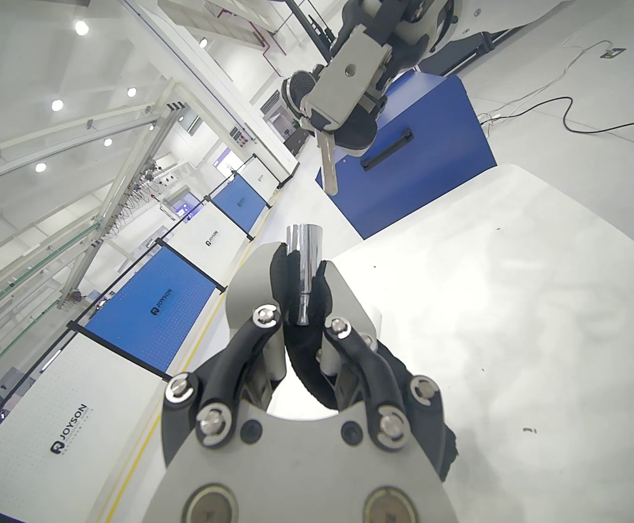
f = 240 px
The surface at <63, 260> and the desk near <496, 296>: which one is nearer to the camera? the desk near <496, 296>
Estimate the distance between the camera and the lock near <302, 268>. 0.12 metres
Give me the direct distance from the desk near <496, 296> to the lock near <302, 268>. 0.36 metres
Where along the depth axis is the surface at <128, 360>, counting from the camera? 2.74 metres
